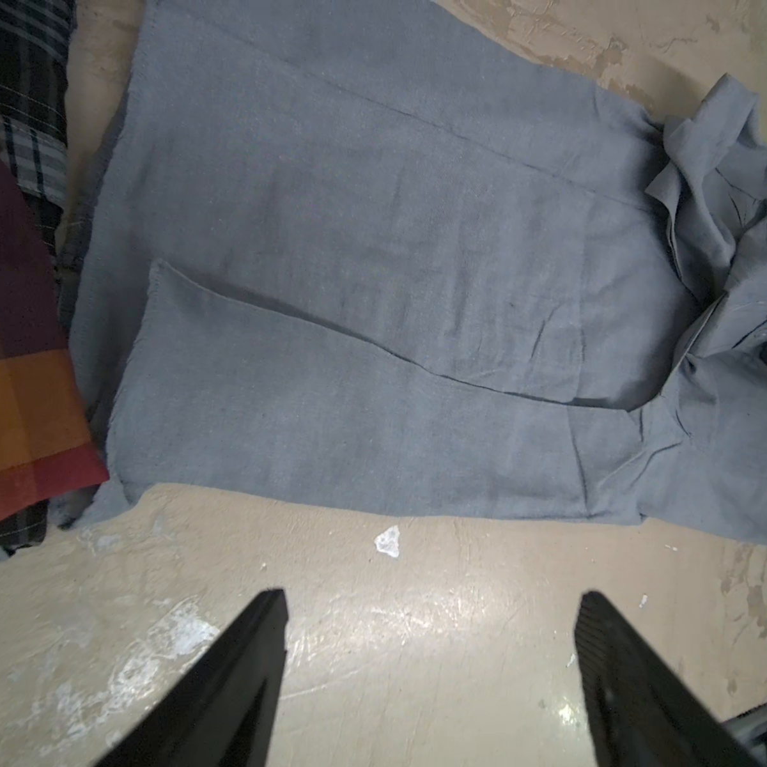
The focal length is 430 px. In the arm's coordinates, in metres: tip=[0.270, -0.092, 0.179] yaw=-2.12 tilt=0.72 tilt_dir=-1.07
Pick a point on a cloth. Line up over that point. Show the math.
Cloth: at (477, 339)
Going straight down, the gripper lands at: (307, 509)
Gap right in the picture: about 0.108 m
Gap up in the picture: about 0.099 m
Picture right, in the arm's axes = (cos(yaw), sin(yaw)) = (cos(-2.12), sin(-2.12)) = (-0.522, -0.853)
Picture up, in the arm's axes = (-sin(yaw), cos(yaw)) = (0.853, -0.522)
Move = gap right * picture right + gap up * picture up = 0.108 * (-0.522, -0.853) + 0.099 * (0.853, -0.522) = (0.028, -0.144) m
Target = tip + move = (0.270, -0.092) + (0.028, -0.144) = (0.298, -0.236) m
Distance to move = sqrt(0.028^2 + (-0.144)^2) = 0.147 m
Already lined up (within 0.02 m)? 0.147 >= 0.02, so no
